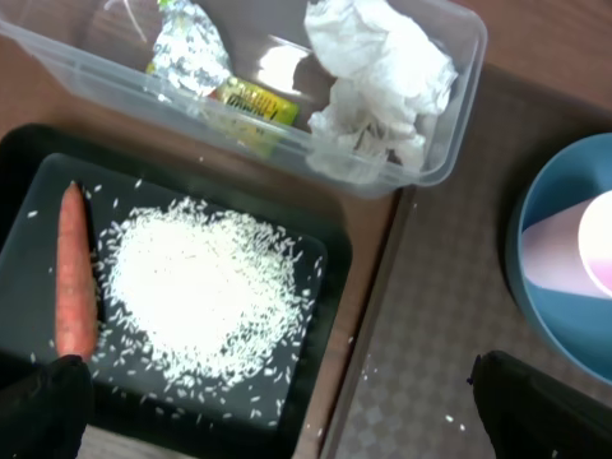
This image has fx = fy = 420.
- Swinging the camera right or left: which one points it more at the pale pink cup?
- Right
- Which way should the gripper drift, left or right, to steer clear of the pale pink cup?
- Left
